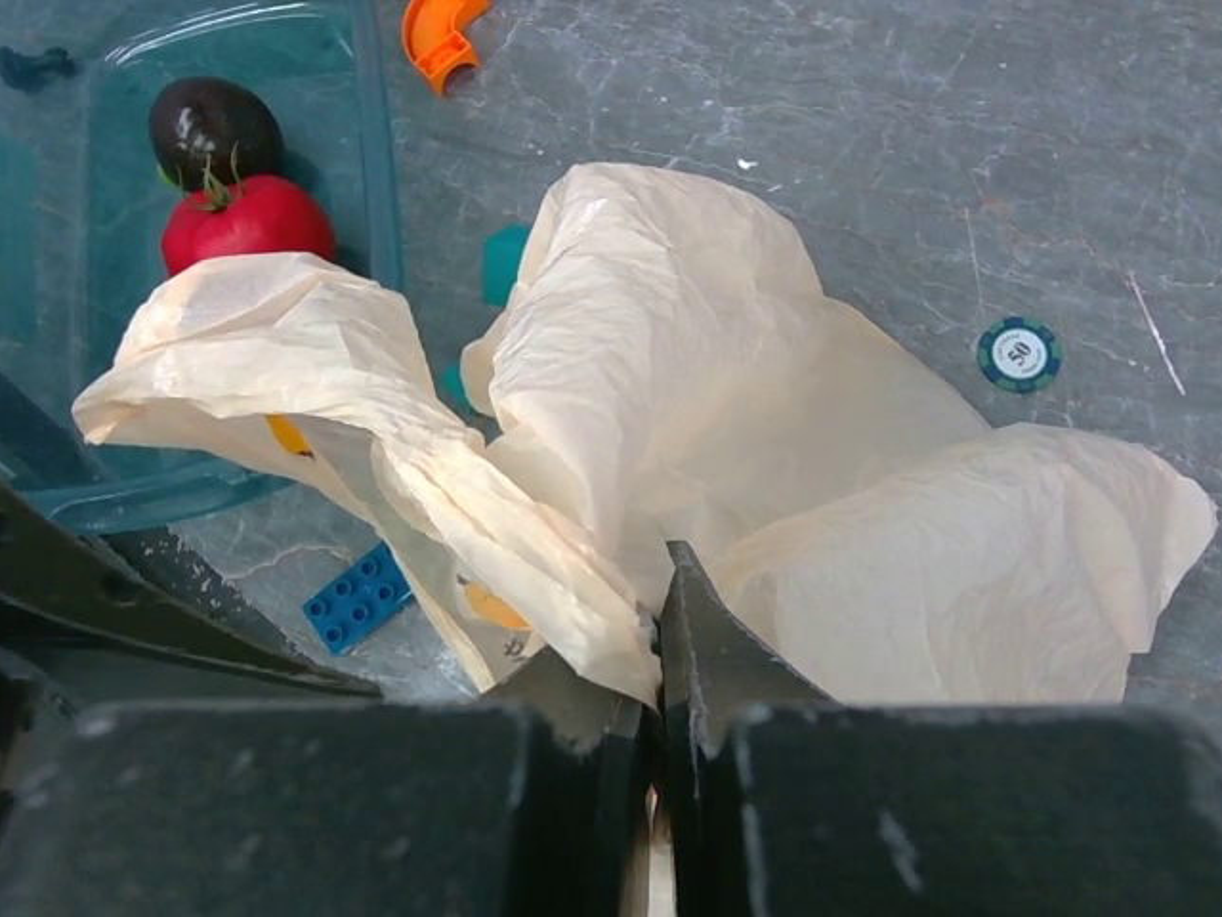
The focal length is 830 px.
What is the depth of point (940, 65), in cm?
46.1
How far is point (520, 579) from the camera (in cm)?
11.0
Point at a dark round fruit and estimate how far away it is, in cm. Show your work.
Location: (212, 125)
Edge pixels: (151, 140), (273, 120)
Apparent span = √((273 - 151)² + (140 - 120)²) = 124 px
Real span ≈ 6.3 cm
Distance = focal length × real span / apparent span = 830 × 6.3 / 124 = 42.2 cm
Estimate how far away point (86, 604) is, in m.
0.177
